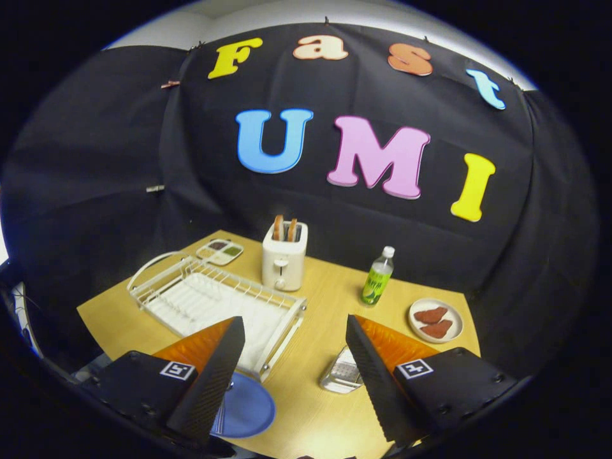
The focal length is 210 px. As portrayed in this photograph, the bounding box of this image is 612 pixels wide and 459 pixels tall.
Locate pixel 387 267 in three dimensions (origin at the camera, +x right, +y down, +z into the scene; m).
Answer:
(0.215, 0.112, 0.509)

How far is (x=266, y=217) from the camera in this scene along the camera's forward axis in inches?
34.44

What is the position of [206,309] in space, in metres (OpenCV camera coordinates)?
(-0.253, 0.231, 0.451)

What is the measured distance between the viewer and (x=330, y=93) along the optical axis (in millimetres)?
600

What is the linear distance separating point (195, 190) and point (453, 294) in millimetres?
1267

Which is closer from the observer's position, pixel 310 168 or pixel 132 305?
pixel 132 305

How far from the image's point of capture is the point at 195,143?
826 millimetres

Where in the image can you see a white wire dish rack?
(211, 296)

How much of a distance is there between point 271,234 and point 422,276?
655 mm

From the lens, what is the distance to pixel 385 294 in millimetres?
618

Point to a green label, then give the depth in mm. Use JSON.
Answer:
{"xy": [377, 278], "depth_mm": 513}

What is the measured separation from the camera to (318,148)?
2.304ft

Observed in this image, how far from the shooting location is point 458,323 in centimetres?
44.5

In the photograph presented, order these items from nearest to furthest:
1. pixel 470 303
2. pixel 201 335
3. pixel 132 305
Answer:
pixel 201 335 < pixel 132 305 < pixel 470 303

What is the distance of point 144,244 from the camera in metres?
0.840

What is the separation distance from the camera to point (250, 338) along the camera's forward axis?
396mm

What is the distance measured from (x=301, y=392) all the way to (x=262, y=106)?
102.0 cm

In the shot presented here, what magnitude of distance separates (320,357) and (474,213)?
780 mm

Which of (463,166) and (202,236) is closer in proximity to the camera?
(463,166)

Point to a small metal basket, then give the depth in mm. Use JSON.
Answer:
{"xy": [340, 373], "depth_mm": 299}

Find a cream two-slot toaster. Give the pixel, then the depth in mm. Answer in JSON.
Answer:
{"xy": [284, 258], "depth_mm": 543}

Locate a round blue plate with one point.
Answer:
(246, 408)
